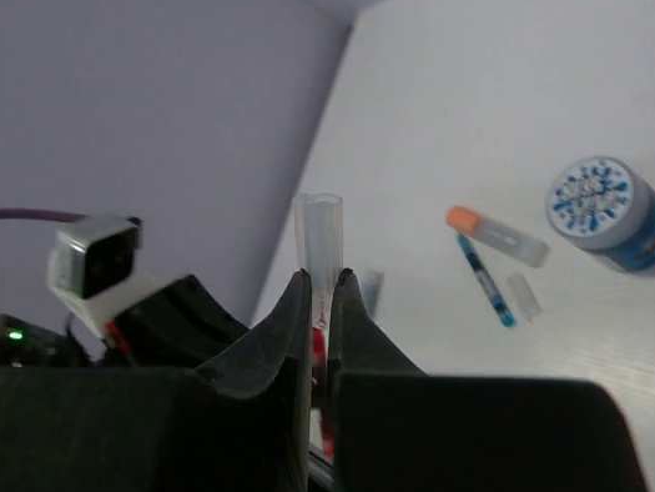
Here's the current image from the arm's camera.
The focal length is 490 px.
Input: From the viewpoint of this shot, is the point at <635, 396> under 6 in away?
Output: no
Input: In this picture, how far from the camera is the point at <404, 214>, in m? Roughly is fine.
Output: 0.58 m
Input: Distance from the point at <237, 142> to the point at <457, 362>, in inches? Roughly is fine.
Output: 21 in
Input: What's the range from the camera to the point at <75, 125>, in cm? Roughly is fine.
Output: 69 cm
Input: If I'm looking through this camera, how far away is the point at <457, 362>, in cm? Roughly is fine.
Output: 45 cm
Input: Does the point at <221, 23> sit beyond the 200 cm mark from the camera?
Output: no
